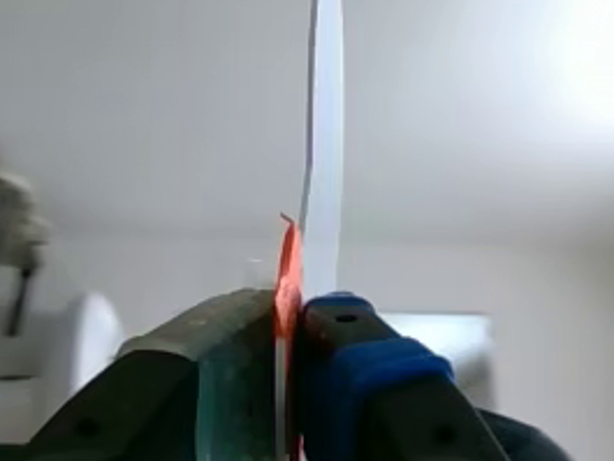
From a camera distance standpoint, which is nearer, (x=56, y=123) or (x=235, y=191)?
(x=56, y=123)

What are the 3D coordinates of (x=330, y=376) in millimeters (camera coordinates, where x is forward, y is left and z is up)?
(104, -3, -17)

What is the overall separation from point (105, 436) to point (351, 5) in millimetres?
1541

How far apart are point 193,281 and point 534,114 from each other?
1.130 m

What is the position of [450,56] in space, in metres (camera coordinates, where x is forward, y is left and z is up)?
(1.695, -0.268, 0.320)

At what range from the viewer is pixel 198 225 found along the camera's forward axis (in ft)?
8.084

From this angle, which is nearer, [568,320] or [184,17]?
[184,17]

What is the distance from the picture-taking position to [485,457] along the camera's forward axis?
3.32 inches

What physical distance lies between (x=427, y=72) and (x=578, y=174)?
0.597 metres

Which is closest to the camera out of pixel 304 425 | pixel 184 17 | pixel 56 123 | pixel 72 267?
pixel 304 425

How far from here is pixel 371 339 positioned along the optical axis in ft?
0.350

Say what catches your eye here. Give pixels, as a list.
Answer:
- thin white disc (323, 100)

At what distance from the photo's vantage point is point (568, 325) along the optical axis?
101.82 inches

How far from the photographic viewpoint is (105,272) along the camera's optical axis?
2589mm

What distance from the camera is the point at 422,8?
5.145ft

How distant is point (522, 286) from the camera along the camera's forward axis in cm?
260.8

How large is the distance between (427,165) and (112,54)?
768mm

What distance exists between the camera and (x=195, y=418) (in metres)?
0.098
